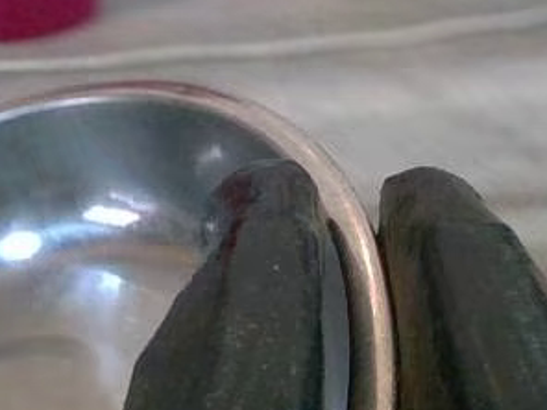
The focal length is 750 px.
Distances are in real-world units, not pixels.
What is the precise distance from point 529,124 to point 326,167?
208mm

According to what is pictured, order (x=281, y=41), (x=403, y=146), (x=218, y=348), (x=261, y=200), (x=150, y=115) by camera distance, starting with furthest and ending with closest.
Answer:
(x=281, y=41) > (x=403, y=146) > (x=150, y=115) > (x=261, y=200) > (x=218, y=348)

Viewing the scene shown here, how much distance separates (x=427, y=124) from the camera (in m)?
0.29

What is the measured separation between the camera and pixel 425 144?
0.916 ft

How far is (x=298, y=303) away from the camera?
70mm

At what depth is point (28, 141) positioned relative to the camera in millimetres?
170

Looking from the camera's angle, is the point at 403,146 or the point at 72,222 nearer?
the point at 72,222

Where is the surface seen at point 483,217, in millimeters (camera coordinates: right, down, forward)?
(23, 1, 84)

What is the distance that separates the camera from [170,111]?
156 mm

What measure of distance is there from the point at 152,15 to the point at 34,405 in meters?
0.23

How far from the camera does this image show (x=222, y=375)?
6.3 centimetres

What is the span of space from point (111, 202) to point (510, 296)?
0.383ft

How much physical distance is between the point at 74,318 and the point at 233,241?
0.316ft

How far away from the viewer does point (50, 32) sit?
316mm

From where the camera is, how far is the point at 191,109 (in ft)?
0.50

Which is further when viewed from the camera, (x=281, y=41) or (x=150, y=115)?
(x=281, y=41)

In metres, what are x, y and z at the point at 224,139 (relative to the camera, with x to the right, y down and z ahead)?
(-0.009, -0.013, 0.148)

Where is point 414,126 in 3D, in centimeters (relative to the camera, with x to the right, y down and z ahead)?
(5.5, -3.1, 28.9)

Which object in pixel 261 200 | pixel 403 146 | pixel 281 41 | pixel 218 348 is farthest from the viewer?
pixel 281 41

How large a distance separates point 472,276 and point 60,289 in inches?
4.62

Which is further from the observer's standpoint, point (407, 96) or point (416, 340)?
point (407, 96)

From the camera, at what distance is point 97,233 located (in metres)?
0.17

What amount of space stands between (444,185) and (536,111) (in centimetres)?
23.4
